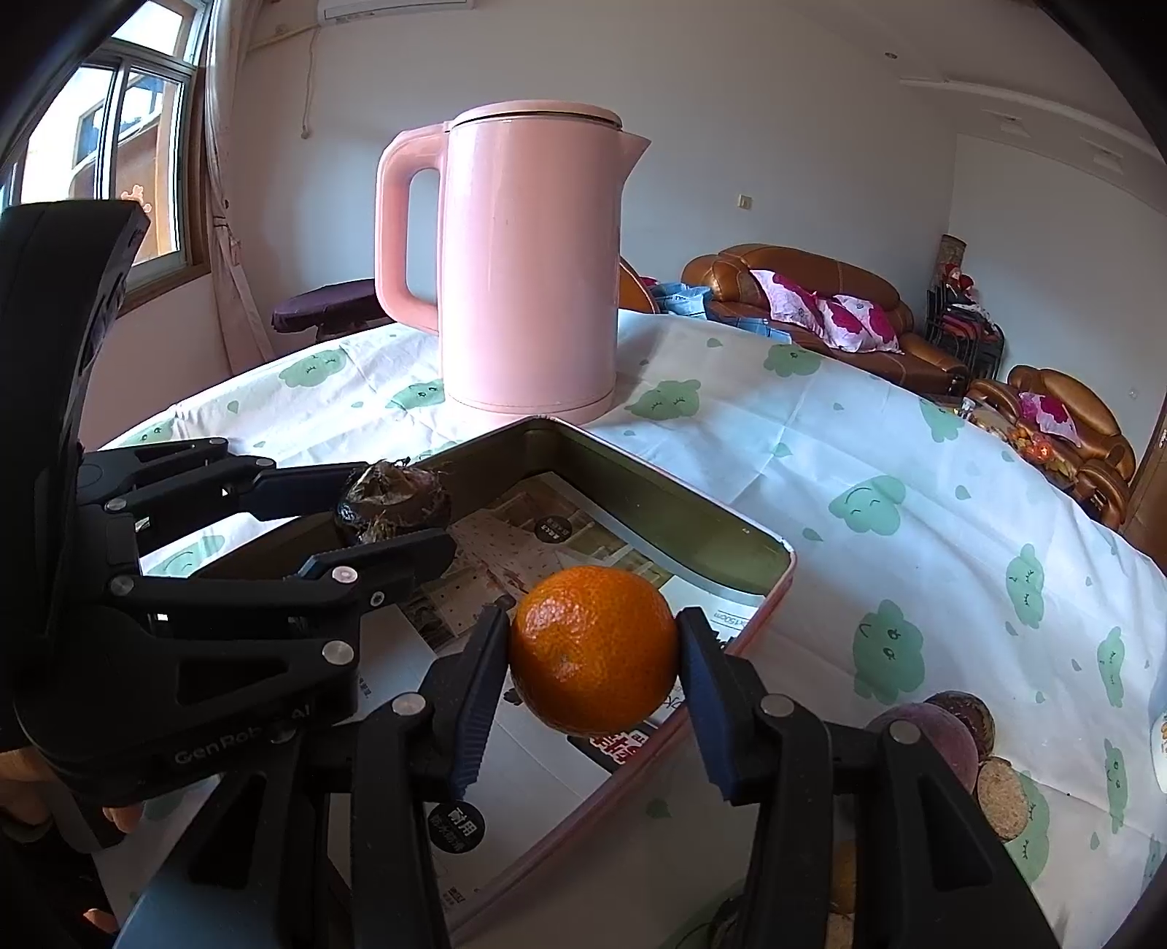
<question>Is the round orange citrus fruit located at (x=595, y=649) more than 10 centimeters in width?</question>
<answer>No</answer>
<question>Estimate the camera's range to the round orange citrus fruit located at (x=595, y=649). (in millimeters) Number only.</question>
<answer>103</answer>
